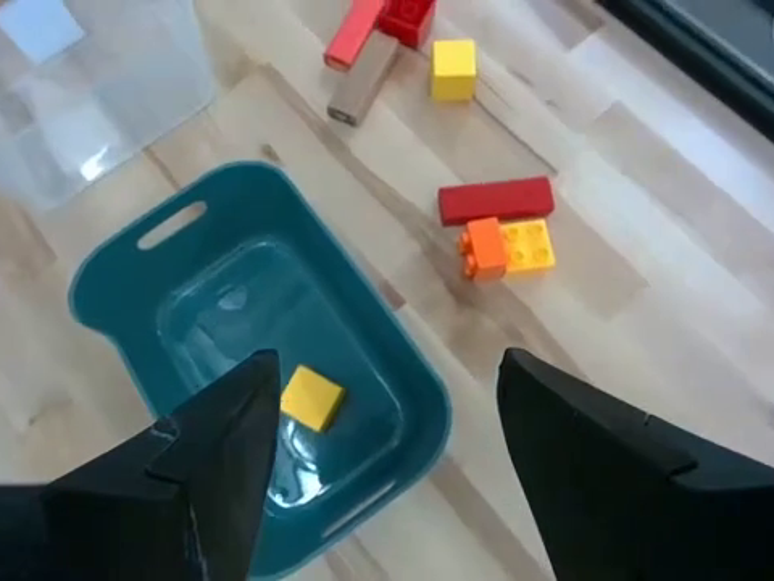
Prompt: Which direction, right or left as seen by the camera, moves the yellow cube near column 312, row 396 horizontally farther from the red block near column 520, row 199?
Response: left

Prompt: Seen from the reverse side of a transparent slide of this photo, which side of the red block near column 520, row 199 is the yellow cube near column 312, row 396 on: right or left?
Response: right

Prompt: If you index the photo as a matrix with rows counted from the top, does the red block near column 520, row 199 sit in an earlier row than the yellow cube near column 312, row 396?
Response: yes

